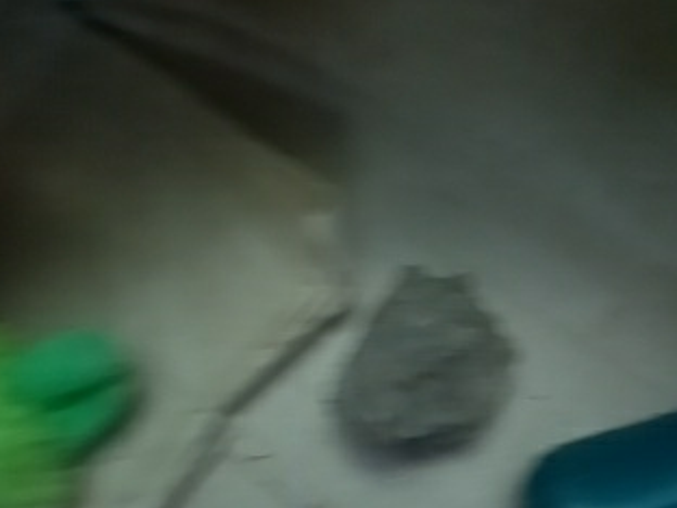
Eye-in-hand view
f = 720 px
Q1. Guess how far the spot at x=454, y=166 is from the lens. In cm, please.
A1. 15.5 cm.

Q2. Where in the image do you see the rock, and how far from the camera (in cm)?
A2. x=426, y=365, 12.7 cm

